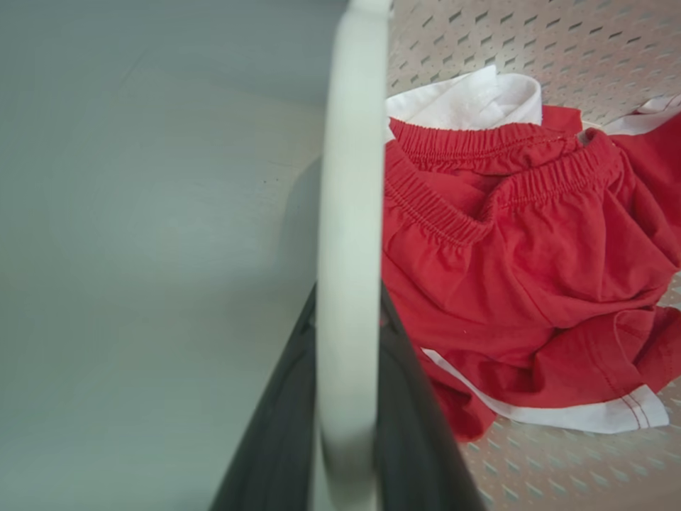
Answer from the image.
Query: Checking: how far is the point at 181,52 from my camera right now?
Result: Estimated at 206 mm.
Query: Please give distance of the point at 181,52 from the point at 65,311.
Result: approx 167 mm
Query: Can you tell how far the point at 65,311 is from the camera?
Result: I'd estimate 199 mm.
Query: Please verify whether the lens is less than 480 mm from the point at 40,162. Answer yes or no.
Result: Yes
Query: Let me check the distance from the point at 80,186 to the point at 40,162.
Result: About 25 mm, straight-line.
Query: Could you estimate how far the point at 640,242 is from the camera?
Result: 182 mm or so.
